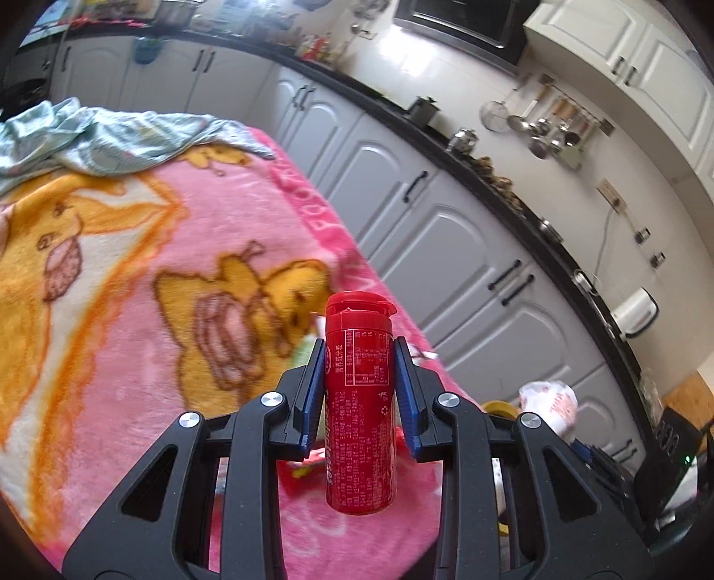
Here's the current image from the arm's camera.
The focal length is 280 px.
- Quick one: depth of the pink blanket at (133, 277)? Measure in inches. Leave out the unit.
= 7.6
- Taking pixel (301, 319) as the closer one, how much farther is pixel (187, 109)? Measure in inches. Leave out the unit.
= 30.5
- What's the range from the camera to the red bottle at (360, 401)? Measure in inches. Leave out the unit.
= 3.7
- Which is farther away in this picture, pixel (473, 248) or pixel (250, 248)?
= pixel (473, 248)
- How far is pixel (371, 453) from where the picture was taken? Measure in inches. Leave out the unit.
= 3.4
- From where this photo was taken, how far away is pixel (266, 122)? Measure in inches. Leave out the unit.
= 50.7
